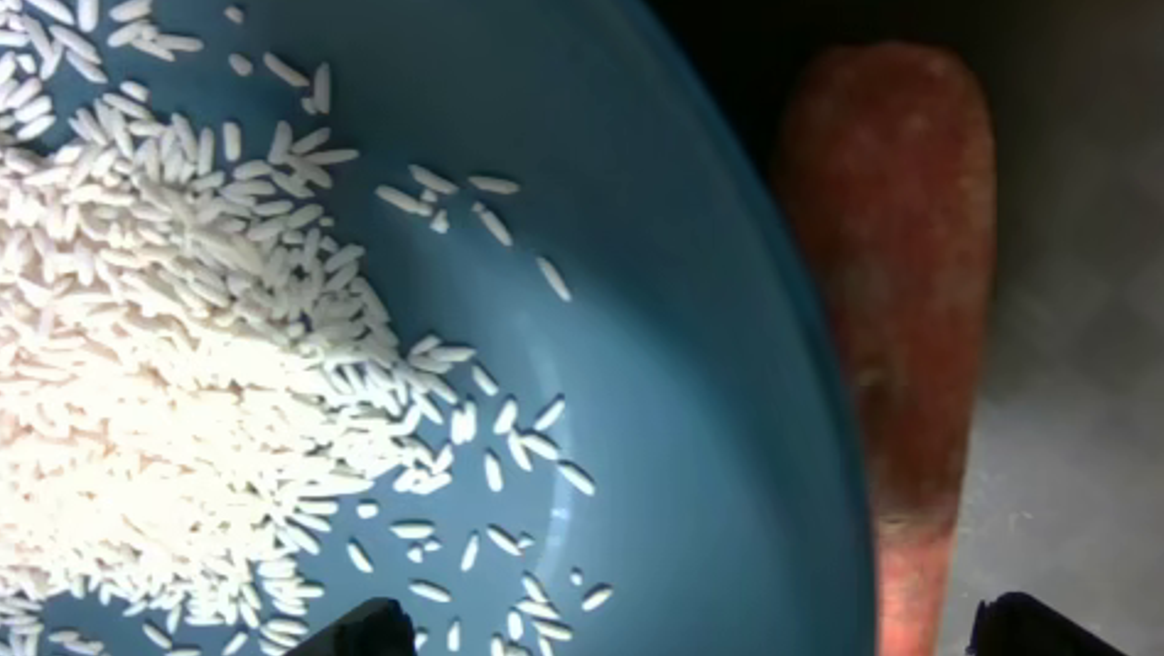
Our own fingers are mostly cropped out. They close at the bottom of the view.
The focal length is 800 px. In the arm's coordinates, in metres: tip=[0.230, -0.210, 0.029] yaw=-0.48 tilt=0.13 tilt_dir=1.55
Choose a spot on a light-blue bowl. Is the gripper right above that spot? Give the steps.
Light-blue bowl: at (512, 72)
Going straight down, the gripper lands at: (693, 522)
Offset right in the picture ~ -0.024 m
Offset up in the picture ~ 0.064 m
Picture right, in the arm's axes = (cos(yaw), sin(yaw)) = (cos(-0.48), sin(-0.48)) = (0.887, -0.462)
Picture up, in the arm's axes = (-sin(yaw), cos(yaw)) = (0.462, 0.887)
Move = offset right * picture right + offset up * picture up = -0.024 * (0.887, -0.462) + 0.064 * (0.462, 0.887) = (0.008, 0.068) m
Target = tip + move = (0.230, -0.210) + (0.008, 0.068) = (0.238, -0.142) m
Distance to move = sqrt(0.008**2 + 0.068**2) = 0.068 m
Lined up (within 0.02 m)? 0.068 >= 0.02, so no
